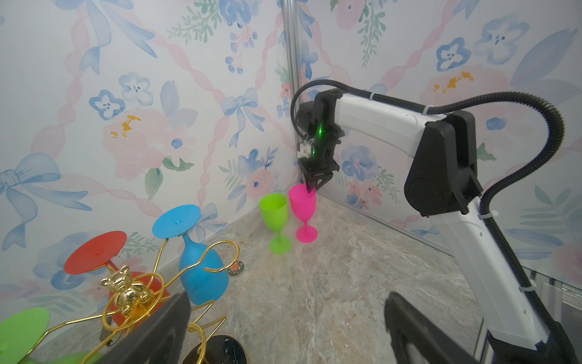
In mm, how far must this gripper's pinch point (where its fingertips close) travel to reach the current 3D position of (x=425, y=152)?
264

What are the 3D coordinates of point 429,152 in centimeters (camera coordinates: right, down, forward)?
(18.2, -4.1, 25.9)

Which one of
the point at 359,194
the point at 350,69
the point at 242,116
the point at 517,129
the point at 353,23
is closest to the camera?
the point at 517,129

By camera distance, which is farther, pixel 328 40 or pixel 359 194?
pixel 359 194

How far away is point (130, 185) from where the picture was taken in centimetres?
56.0

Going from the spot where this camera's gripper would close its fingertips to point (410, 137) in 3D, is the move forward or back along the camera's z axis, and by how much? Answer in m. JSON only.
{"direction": "forward", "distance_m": 0.196}

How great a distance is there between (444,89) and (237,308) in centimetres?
71.3

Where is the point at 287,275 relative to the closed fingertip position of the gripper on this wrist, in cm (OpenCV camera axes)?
(0.3, 18.4, 48.7)

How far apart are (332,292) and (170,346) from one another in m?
0.514

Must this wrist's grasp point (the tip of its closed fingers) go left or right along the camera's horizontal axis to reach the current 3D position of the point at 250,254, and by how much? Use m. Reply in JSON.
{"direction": "left", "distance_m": 0.116}

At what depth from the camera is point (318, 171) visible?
20.87 inches

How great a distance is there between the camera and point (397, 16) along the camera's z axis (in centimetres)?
49.6

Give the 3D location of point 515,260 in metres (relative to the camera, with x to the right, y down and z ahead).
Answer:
(0.292, 0.086, 0.260)

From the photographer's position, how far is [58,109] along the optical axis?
435mm

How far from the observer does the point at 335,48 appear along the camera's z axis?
25.50 inches

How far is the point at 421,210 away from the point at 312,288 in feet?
1.156

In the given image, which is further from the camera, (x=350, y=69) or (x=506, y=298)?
(x=350, y=69)

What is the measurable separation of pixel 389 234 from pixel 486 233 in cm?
40.7

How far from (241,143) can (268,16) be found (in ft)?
1.320

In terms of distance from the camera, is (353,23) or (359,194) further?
(359,194)

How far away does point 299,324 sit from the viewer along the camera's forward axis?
0.476 meters

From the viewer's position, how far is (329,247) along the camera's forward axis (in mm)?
642

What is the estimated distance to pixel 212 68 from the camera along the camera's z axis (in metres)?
0.611

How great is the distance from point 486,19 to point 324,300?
2.126ft

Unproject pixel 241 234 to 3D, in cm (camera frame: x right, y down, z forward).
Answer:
(-16.2, 15.9, 74.0)

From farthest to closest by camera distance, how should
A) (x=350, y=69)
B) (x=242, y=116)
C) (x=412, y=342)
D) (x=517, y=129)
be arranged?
1. (x=242, y=116)
2. (x=350, y=69)
3. (x=517, y=129)
4. (x=412, y=342)

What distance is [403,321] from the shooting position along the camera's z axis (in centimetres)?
7.9
